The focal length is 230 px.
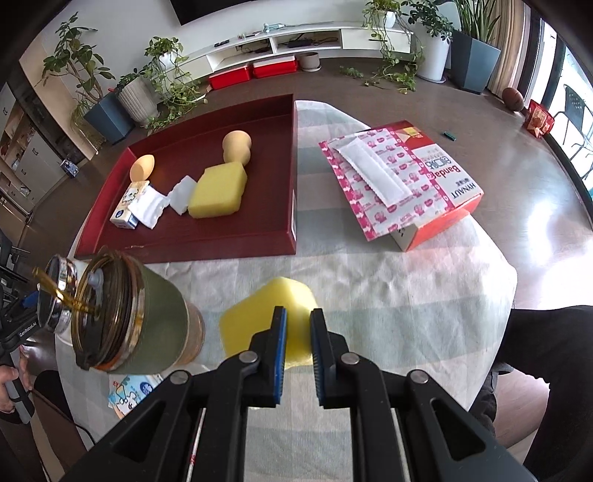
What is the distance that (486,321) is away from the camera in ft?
0.494

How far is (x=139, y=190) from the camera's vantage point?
27.8 centimetres

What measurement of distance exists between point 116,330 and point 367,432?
0.134 metres

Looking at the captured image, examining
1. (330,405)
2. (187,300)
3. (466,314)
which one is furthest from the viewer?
(187,300)

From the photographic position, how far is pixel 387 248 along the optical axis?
0.204 m

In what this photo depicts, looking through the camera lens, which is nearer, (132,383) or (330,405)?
(330,405)

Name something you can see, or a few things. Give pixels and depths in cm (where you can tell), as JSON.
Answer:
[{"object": "cup", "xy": [148, 318], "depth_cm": 11.3}, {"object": "sponge", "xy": [269, 318]}]

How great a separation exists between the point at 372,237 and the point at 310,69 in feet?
6.131

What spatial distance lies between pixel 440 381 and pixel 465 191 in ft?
0.564

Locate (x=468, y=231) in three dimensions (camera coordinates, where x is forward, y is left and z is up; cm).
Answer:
(19.8, -18.8, 1.4)

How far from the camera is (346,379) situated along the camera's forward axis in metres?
0.066

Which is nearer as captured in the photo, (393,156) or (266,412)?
(266,412)

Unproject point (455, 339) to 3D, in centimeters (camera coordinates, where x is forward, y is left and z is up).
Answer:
(15.1, -14.2, -8.5)

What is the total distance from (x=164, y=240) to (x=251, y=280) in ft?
0.451

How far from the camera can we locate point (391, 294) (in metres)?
0.183

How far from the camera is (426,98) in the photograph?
111.0cm

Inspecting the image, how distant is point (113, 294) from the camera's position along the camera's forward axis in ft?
0.347

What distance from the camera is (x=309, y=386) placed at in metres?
0.158
